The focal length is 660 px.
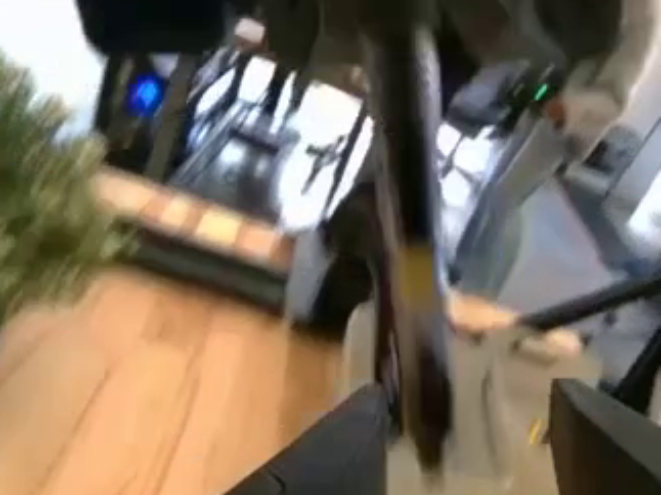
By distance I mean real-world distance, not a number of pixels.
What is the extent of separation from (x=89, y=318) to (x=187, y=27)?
48.4 centimetres

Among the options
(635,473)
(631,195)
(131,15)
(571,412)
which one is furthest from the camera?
(631,195)

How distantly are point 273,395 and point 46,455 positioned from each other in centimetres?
19.4

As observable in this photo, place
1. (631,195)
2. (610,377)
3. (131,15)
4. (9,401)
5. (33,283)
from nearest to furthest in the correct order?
1. (131,15)
2. (33,283)
3. (9,401)
4. (610,377)
5. (631,195)

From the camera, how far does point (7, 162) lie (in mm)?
422

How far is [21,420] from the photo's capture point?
1.601 ft

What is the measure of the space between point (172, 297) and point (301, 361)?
0.144 metres

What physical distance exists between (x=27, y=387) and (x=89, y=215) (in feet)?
0.510

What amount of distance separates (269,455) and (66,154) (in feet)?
0.879

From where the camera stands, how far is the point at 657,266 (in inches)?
26.73

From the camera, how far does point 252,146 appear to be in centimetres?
307.8

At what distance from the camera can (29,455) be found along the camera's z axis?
0.463 m

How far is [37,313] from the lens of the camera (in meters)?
0.594

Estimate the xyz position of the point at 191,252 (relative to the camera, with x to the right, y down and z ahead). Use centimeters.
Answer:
(-14.7, 0.7, 73.8)

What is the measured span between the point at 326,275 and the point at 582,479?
2.105ft

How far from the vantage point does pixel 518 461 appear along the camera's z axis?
521mm

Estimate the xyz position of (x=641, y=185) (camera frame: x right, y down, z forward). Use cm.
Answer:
(218.4, -44.0, 446.9)

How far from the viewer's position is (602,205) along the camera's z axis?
479.2cm

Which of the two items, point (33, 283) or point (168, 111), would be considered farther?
point (168, 111)

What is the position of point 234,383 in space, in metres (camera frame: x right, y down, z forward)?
(-0.083, 0.121, 0.594)

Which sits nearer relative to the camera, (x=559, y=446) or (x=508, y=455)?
(x=559, y=446)

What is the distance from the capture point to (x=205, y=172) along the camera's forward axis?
107.08 inches

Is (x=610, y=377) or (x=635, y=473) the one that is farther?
(x=610, y=377)
